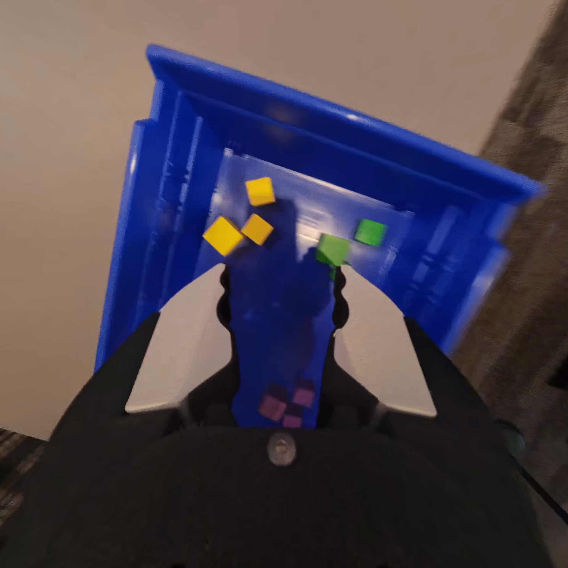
Find out if the point at column 12, row 419 is farther than 200mm from the camera
Return JSON.
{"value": true}
From where this photo was taken, how far away is the point at column 463, row 340, in millimetres? Return JSON.
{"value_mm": 1037}
Judging by depth only, is the point at column 500, row 155 nearer to the viewer than the point at column 408, row 277? Return JSON.
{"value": false}
I need to know which is nearer the camera, the point at column 476, row 478 or the point at column 512, row 245. Return JSON.
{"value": "point at column 476, row 478"}
how far away is the point at column 405, row 254 from the camera in this shot
(in millimetres) Return JSON.
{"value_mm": 214}
I want to know how far the point at column 408, row 277 is from the point at column 405, row 254. (in millimetres) Return JSON.
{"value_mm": 25}
Give an estimate of the distance between the point at column 12, row 419 and the point at column 463, row 340. (in millimetres) Return JSON.
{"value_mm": 1346}
